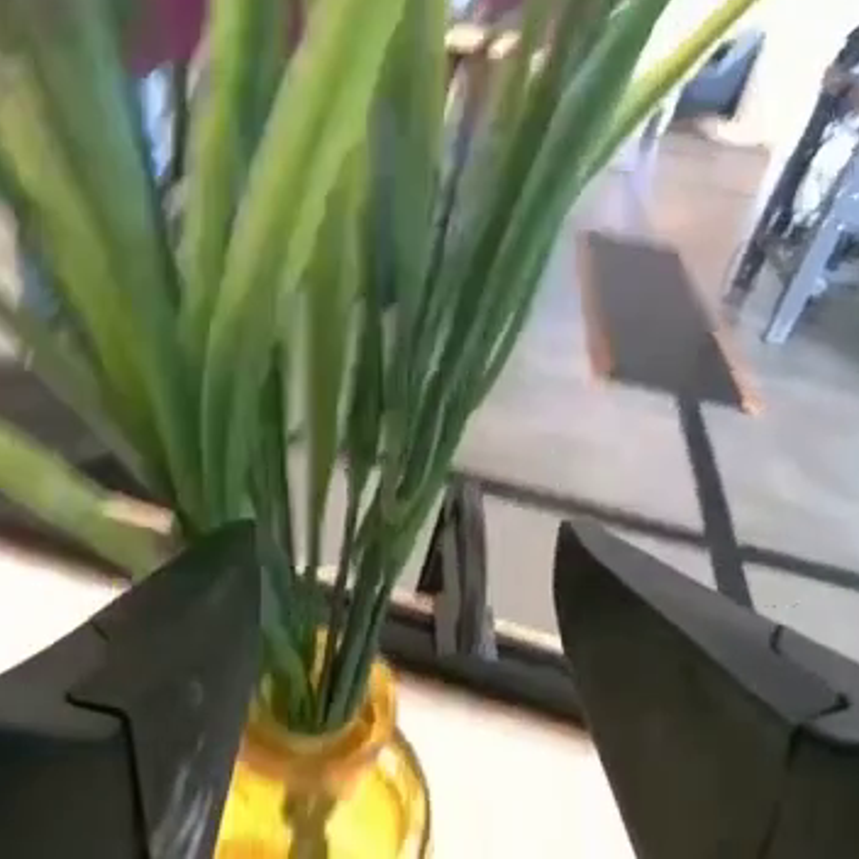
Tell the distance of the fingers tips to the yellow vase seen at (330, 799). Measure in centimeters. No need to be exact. about 6 centimeters
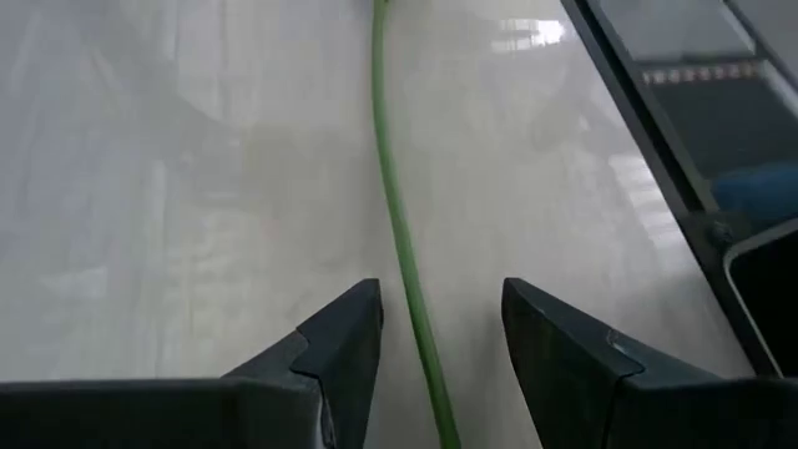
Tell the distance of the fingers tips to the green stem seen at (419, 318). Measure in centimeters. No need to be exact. about 1 centimeter
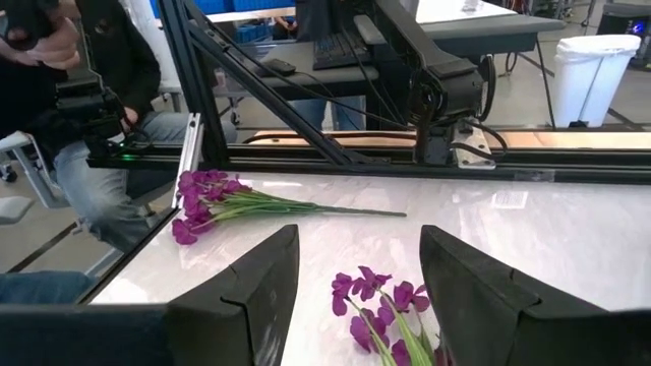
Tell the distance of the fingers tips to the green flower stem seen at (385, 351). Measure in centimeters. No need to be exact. about 19 centimeters
